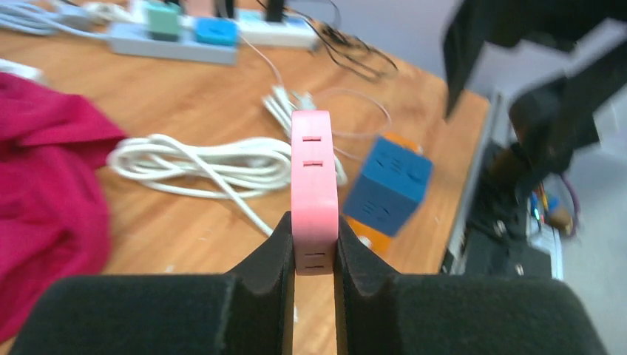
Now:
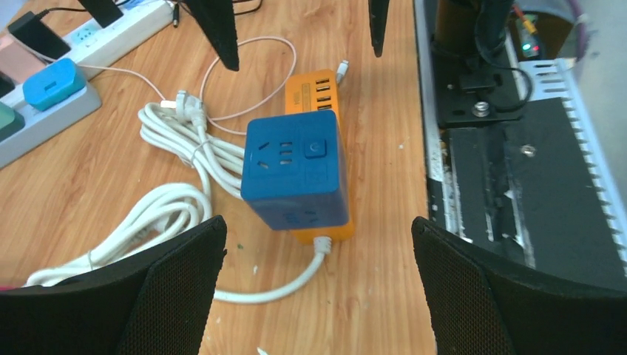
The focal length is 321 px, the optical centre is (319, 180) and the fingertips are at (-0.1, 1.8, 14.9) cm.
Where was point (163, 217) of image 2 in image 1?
[265, 158]
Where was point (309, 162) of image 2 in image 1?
[408, 179]
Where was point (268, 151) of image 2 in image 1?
[384, 158]
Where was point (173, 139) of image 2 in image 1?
[291, 117]
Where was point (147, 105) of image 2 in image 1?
[282, 86]
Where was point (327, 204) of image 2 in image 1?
[404, 210]
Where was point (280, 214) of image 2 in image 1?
[365, 199]
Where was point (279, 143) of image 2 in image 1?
[392, 158]
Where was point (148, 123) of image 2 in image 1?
[280, 97]
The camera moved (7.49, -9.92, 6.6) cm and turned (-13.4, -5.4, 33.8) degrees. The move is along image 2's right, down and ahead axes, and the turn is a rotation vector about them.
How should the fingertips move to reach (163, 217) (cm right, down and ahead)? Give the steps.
Match in image 1: (265, 158)
Lens distortion: small
With the camera's turn undone = (265, 158) rotated by (13.4, 5.4, -33.8) degrees = (268, 112)
Parallax in x = 268 - 163 = 105 px
Pixels from centre = 268 - 319 = -51 px
Depth = (focal length · move right - pixels from centre · move ahead) / parallax = (321 · 7.49 - (-51) · 6.6) / 105 = (2404.29 - (-336.6)) / 105 = 2740.89 / 105 = 26.1 cm
Right of the camera = (x - centre x) · depth / focal length = (163 - 319) · 26.1 / 321 = -12.7 cm
Down from the camera = (y - centre y) · depth / focal length = (217 - 180) · 26.1 / 321 = 3.0 cm
Offset = (right, down, depth) - fingertips = (-12.7, 3.0, 26.1) - (-0.1, 1.8, 14.9) = (-12.6, 1.2, 11.2) cm
Between the fingers? no
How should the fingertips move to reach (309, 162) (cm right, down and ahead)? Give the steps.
Match in image 1: (408, 179)
Lens distortion: small
With the camera's turn undone = (408, 179) rotated by (13.4, 5.4, -33.8) degrees = (405, 42)
Parallax in y = 42 - 162 = -120 px
Pixels from centre = 42 - 180 = -138 px
Depth = (focal length · move down - pixels from centre · move ahead) / parallax = (321 · (-9.92) - (-138) · 6.6) / (-120) = (-3184.32 - (-910.8)) / (-120) = -2273.52 / (-120) = 18.9 cm
Right of the camera = (x - centre x) · depth / focal length = (309 - 319) · 18.9 / 321 = -0.6 cm
Down from the camera = (y - centre y) · depth / focal length = (162 - 180) · 18.9 / 321 = -1.1 cm
Offset = (right, down, depth) - fingertips = (-0.6, -1.1, 18.9) - (-0.1, 1.8, 14.9) = (-0.5, -2.9, 4.0) cm
Between the fingers? no
